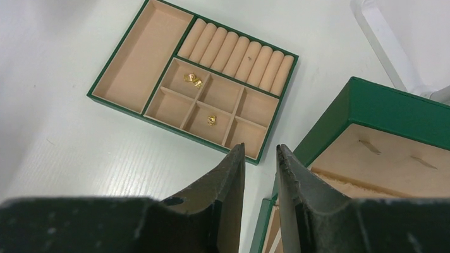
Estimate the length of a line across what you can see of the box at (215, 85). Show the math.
Actual span: about 21.4 cm
Edge pixels: (117, 46), (277, 110)
Span in the image = sqrt((277 - 117)^2 + (110 - 46)^2) = 172 px
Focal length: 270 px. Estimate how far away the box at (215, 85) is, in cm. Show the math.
Depth = focal length * actual span / span in the image = 270 * 21.4 / 172 = 33.6 cm
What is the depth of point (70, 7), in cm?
36.0
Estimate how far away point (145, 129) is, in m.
0.333
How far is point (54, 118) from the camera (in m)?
0.321
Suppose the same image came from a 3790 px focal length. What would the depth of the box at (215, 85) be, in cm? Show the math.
Depth = focal length * actual span / span in the image = 3790 * 21.4 / 172 = 471.5 cm
